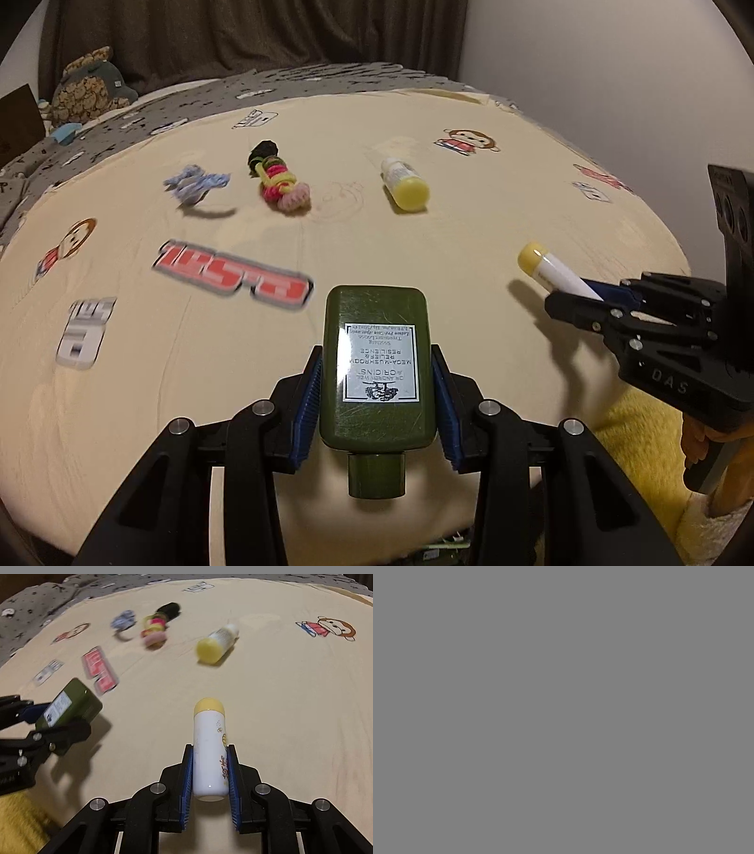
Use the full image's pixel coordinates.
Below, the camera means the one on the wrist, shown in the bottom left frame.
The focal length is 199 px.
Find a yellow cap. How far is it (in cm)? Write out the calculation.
Pixel: (209, 707)
Edges: (195, 706), (223, 706)
Apparent span = 223 − 195 = 28 px
Real span ≈ 1.9 cm
Depth = focal length × real span ÷ apparent span = 199 × 1.9 ÷ 28 = 13.5 cm
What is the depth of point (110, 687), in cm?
21.8
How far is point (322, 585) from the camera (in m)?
0.44
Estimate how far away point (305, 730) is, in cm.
15.3
